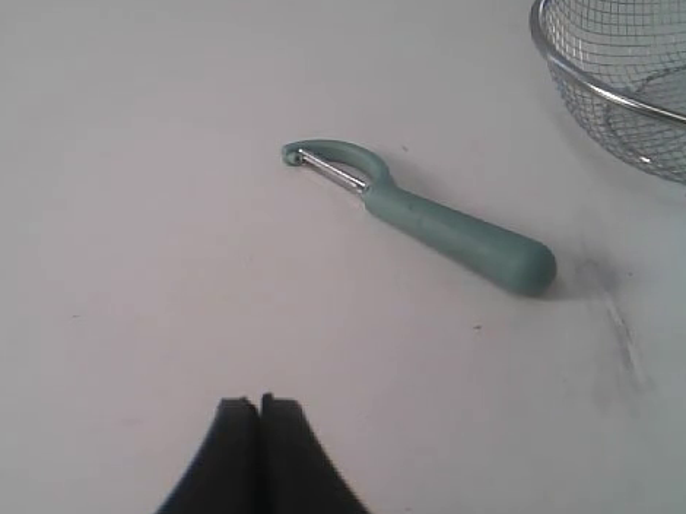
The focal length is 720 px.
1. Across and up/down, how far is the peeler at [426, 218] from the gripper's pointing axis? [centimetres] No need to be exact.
Move 8 centimetres to the right and 3 centimetres down.
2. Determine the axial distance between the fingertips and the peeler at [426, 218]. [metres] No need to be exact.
0.21 metres more.
